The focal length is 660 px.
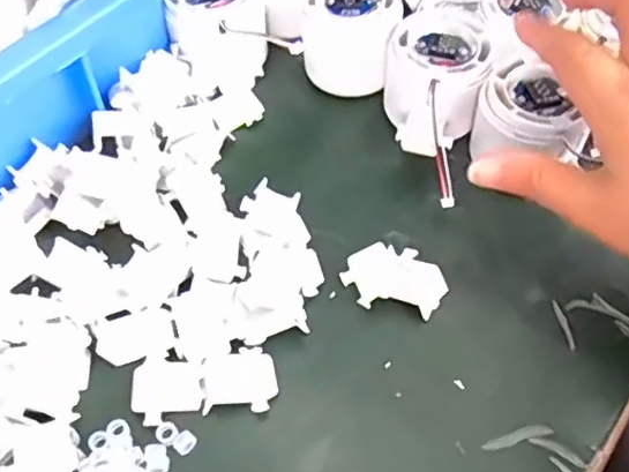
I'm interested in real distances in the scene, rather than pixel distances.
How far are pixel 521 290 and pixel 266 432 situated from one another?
144 mm

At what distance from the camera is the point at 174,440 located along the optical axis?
0.930ft

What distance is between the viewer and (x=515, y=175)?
0.965 ft

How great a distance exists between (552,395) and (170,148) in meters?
0.224

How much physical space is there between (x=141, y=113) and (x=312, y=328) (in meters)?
0.146

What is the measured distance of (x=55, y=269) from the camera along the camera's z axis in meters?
0.330

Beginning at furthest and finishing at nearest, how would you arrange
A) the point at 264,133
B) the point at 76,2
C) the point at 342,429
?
the point at 264,133
the point at 76,2
the point at 342,429

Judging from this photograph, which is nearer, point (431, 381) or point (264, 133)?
point (431, 381)

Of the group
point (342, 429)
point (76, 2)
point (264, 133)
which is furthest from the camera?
point (264, 133)

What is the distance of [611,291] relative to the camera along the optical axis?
0.321 metres

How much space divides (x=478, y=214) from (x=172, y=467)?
197 mm

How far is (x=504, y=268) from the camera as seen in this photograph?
33.6 centimetres

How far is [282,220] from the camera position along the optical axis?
0.339 meters

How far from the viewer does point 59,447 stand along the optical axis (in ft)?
0.910

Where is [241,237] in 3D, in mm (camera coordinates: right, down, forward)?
(-37, 1, 341)

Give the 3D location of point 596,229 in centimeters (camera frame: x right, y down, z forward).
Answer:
(12.1, -0.3, 27.8)

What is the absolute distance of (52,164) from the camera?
0.345 m

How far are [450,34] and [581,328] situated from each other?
0.172 m

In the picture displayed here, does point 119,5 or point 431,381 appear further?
point 119,5

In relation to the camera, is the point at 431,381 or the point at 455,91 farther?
the point at 455,91

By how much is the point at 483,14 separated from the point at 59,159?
242 millimetres

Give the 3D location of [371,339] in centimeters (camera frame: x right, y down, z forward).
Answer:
(2.7, 4.9, 30.9)

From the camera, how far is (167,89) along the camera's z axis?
0.372 metres
